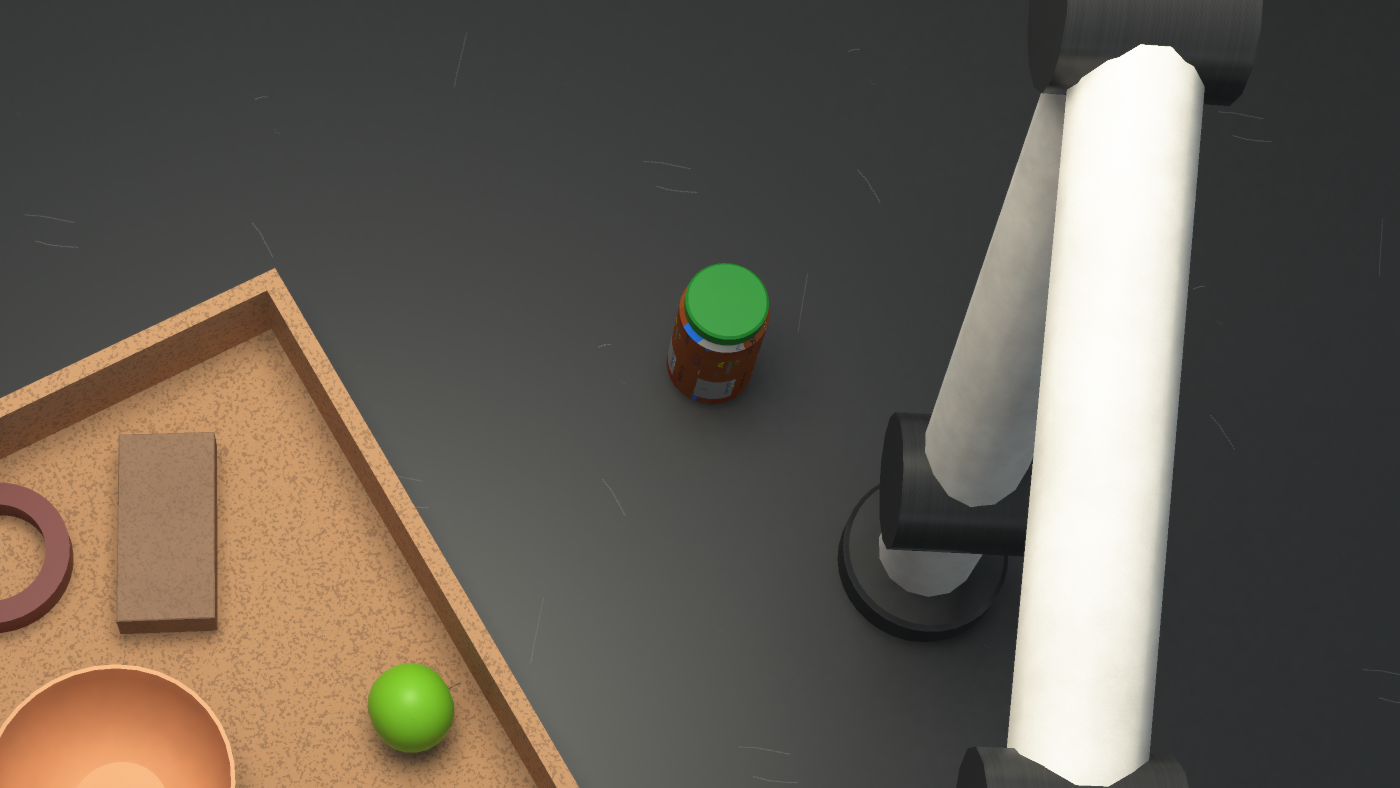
[request] What is the depth value of the box at (167, 533)? I need it in feet. Use a full sentence.
[reply] The camera's distance to the box at (167, 533) comes out to 6.2 ft.
[request] Compute the depth of the jar at (718, 333) in camera coordinates. I need it in feet. Use a full sentence.
[reply] The jar at (718, 333) appears at a camera distance of 6.3 ft.
[request] I'm trying to tell which is farther from the camera, the point at (17, 725) or the point at (554, 38). Use a full sentence.
[reply] Of the two, the point at (17, 725) and the point at (554, 38), the farther is the point at (554, 38).
[request] is the camera less than 3.4 ft away from the point at (136, 571)
True or false?
[reply] False
[request] distance from camera to the point at (169, 255)? I need it in feet. Use a full sentence.
[reply] The depth of the point at (169, 255) is 6.7 ft.
[request] please estimate depth for the point at (153, 632)
I need it in feet. Use a full sentence.
[reply] The depth at the point at (153, 632) is 6.2 ft.
[request] Estimate how far from the lens the point at (161, 573) is. I need it in feet. Use a full sentence.
[reply] From the viewpoint of this photo, the point at (161, 573) is 6.2 ft away.
[request] How far from the camera would you say the point at (444, 741) is? I need it in feet. Use a full sentence.
[reply] The distance from the camera to the point at (444, 741) is 6.2 ft.
